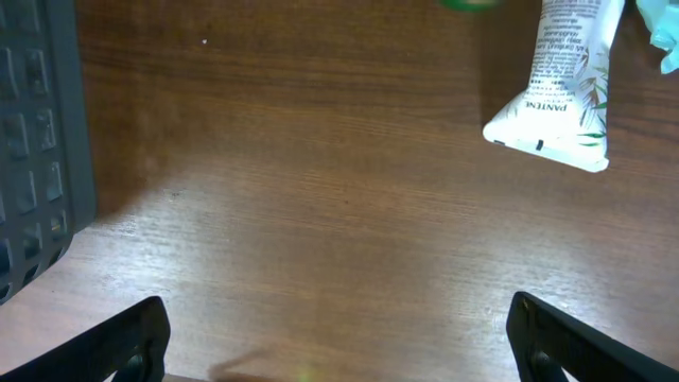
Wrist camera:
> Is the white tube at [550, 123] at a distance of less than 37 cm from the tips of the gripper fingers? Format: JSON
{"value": true}
